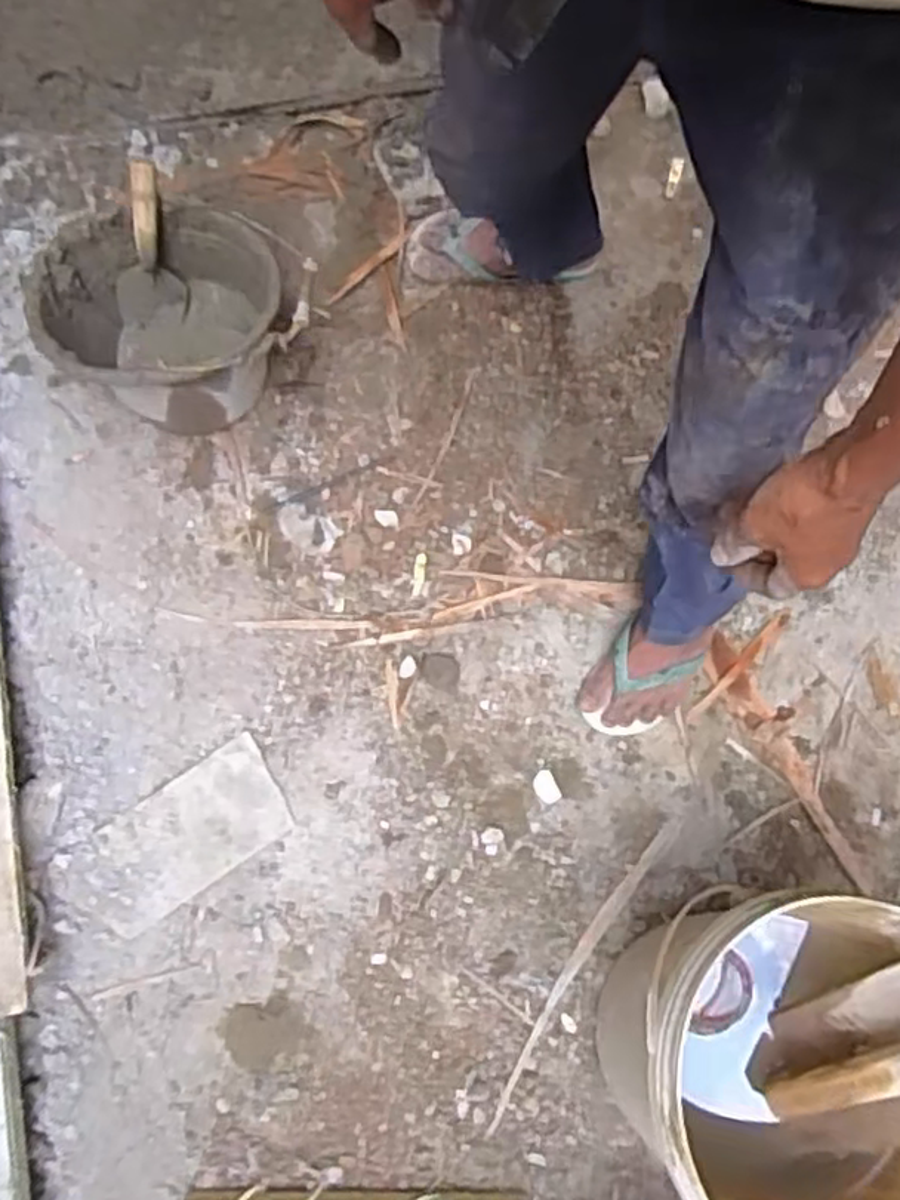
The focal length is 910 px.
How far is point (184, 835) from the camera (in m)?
1.213
